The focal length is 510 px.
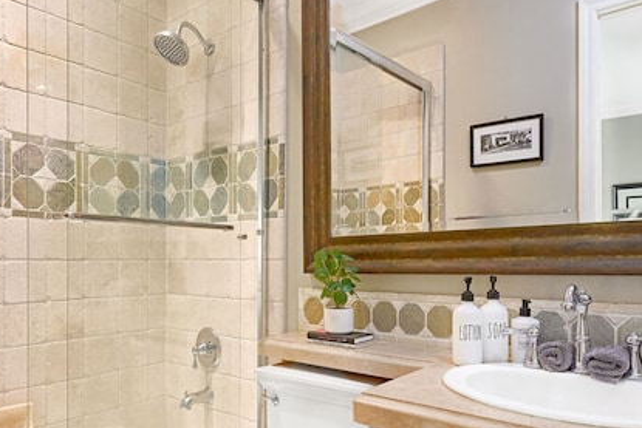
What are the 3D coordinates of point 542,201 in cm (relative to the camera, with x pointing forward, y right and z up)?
(134, 56, 3)

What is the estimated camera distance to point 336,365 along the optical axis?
1.43m

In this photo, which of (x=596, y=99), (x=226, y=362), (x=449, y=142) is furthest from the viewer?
(x=226, y=362)

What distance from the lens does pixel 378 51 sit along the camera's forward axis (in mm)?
1687

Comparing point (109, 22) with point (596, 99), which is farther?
point (109, 22)

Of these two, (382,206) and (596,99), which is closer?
(596,99)

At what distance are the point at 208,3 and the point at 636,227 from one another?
151cm

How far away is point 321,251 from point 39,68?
1.08m

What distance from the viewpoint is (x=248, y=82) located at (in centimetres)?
195

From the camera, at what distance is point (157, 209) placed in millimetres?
1666

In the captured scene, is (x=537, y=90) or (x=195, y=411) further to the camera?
(x=195, y=411)

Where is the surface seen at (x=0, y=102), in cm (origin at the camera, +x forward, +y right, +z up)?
(175, -112, 39)

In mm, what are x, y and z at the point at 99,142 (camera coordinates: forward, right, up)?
(1557, -683, 219)

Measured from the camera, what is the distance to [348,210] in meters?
1.73

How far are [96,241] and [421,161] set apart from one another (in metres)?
1.01

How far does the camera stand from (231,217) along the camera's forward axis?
1.89m

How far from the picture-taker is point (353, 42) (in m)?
1.75

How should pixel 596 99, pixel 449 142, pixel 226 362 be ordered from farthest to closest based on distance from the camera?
pixel 226 362 > pixel 449 142 > pixel 596 99

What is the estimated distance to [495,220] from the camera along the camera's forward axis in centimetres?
141

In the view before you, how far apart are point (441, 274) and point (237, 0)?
125 centimetres

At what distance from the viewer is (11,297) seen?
1.73m

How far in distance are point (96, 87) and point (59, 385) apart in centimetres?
93

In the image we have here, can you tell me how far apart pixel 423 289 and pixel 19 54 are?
1574 mm
